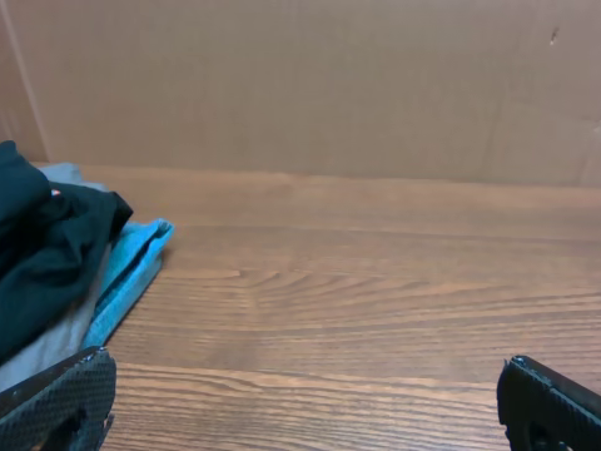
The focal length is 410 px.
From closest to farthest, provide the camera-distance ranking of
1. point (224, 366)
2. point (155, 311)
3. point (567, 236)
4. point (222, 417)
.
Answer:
1. point (222, 417)
2. point (224, 366)
3. point (155, 311)
4. point (567, 236)

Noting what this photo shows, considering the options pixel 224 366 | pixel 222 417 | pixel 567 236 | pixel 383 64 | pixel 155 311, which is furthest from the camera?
pixel 383 64

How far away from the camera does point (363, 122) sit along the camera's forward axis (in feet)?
1.903

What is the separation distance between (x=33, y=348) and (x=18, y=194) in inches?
3.66

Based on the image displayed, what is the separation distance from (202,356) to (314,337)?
0.090 meters

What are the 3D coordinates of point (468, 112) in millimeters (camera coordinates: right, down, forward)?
(237, -159, 564)

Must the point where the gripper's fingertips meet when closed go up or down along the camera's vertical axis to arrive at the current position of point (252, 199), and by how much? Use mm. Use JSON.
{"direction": "up", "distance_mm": 68}

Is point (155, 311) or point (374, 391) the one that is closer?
point (374, 391)

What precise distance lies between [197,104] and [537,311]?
49.2 cm

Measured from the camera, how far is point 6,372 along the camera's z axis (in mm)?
227

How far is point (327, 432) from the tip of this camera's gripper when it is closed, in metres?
0.193

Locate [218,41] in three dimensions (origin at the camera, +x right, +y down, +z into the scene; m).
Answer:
(-0.108, -0.243, 0.541)

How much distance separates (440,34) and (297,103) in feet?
0.677

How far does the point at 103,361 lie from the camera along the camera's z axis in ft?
0.300

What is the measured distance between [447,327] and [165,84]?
1.576 feet

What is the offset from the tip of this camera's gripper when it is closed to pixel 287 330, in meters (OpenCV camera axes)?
(-0.012, 0.053, 0.243)

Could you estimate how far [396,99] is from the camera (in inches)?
22.15

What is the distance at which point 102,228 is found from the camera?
0.994 ft

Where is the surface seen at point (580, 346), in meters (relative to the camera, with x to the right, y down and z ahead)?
(0.229, 0.099, 0.323)

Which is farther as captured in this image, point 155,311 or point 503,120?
point 503,120

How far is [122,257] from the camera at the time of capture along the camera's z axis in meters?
0.348

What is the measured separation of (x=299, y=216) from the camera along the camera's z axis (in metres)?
0.509

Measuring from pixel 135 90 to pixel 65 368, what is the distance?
1.888 feet

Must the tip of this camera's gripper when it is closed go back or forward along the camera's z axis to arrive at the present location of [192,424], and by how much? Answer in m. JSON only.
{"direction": "forward", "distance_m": 0.170}

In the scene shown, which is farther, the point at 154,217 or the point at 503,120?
the point at 503,120

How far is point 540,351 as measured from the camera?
12.56 inches

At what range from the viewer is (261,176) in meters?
0.612
